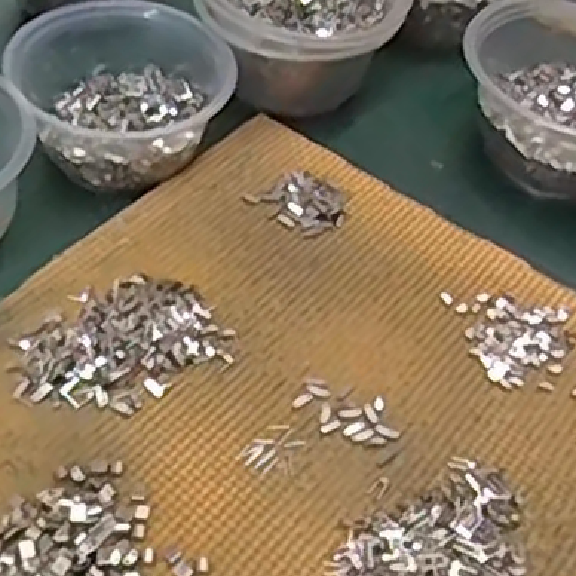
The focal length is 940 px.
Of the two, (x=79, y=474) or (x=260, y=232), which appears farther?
(x=260, y=232)

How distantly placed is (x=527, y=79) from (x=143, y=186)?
236mm

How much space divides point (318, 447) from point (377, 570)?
5.8cm

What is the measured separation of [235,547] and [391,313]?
5.42 inches

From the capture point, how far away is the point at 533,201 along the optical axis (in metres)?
0.515

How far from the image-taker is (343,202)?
0.479m

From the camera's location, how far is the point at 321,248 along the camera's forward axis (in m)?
0.456

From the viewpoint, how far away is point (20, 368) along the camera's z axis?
391 mm

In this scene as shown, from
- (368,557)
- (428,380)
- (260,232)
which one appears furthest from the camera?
(260,232)

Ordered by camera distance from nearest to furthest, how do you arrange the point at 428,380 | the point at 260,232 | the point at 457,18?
1. the point at 428,380
2. the point at 260,232
3. the point at 457,18

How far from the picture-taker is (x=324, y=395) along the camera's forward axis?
39.9cm

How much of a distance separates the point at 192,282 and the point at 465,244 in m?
0.138

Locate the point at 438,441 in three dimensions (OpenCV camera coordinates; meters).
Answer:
(0.062, 0.063, 0.390)

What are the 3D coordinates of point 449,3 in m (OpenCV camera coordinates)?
(0.097, -0.172, 0.567)

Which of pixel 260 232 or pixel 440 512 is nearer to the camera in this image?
pixel 440 512

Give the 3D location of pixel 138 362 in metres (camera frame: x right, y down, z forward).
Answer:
(-0.063, 0.032, 0.396)

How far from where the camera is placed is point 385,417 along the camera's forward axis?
39.4 centimetres

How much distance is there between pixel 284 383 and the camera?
1.321 ft

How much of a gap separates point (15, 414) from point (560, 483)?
8.72 inches

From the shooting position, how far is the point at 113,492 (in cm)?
35.8

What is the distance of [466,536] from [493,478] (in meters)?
0.032

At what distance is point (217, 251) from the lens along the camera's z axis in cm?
45.1
